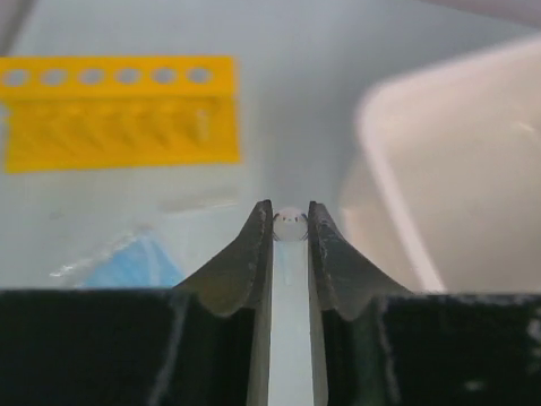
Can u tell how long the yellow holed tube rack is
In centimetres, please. 22.4 cm
